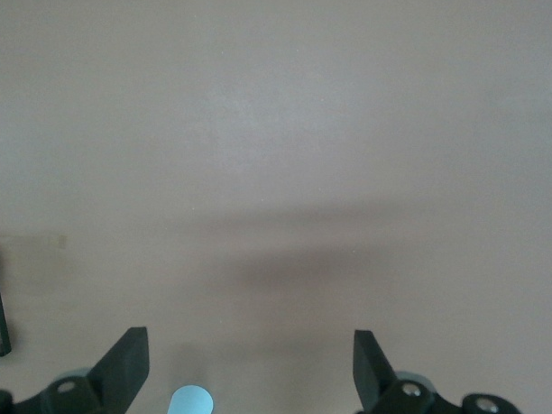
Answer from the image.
In this image, the depth of the spot at (x=384, y=231) is roughly 574 millimetres.
The spot at (x=106, y=21) is at a depth of 532 millimetres.
Along the camera's viewing axis, the spot at (x=2, y=214) is 574 millimetres out.
In camera coordinates, the spot at (x=170, y=403) has a depth of 584 millimetres.
From the viewpoint of this photo, the spot at (x=45, y=8) is 530 millimetres away.
The distance from the spot at (x=160, y=219) to the spot at (x=2, y=214) is 263 millimetres.
The photo places the spot at (x=140, y=36) at a depth of 534 millimetres.
In camera coordinates, the spot at (x=160, y=219) has a depth of 573 millimetres.
